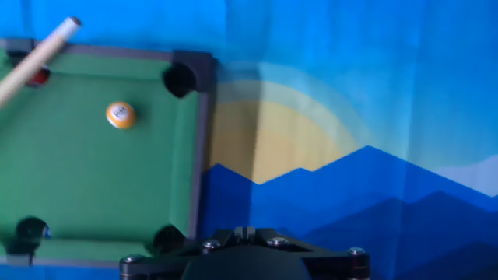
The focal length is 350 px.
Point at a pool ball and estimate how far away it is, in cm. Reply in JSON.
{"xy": [120, 113], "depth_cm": 33.7}
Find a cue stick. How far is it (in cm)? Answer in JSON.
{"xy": [28, 67], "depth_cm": 32.1}
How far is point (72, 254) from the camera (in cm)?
36.7
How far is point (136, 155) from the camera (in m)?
0.370
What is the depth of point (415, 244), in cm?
47.1
